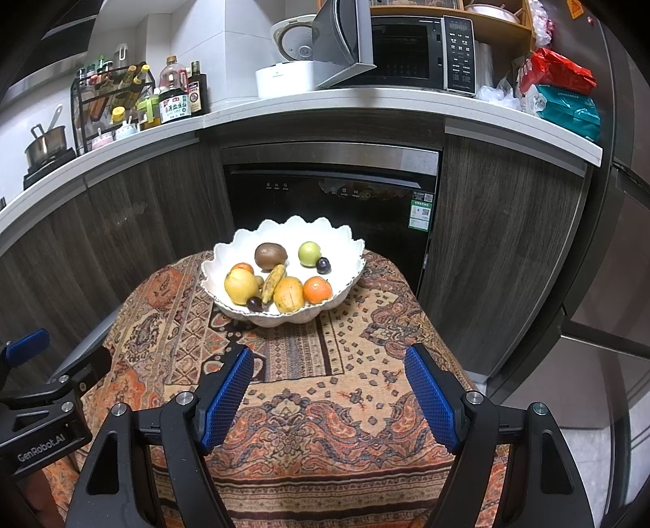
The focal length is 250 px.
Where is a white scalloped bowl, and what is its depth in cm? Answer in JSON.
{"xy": [344, 252], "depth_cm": 46.5}
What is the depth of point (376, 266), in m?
0.49
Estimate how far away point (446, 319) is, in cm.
62.3
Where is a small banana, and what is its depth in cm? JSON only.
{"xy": [278, 272], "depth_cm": 43.6}
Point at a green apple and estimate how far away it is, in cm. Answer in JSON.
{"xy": [310, 250], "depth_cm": 46.5}
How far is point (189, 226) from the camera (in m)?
0.66
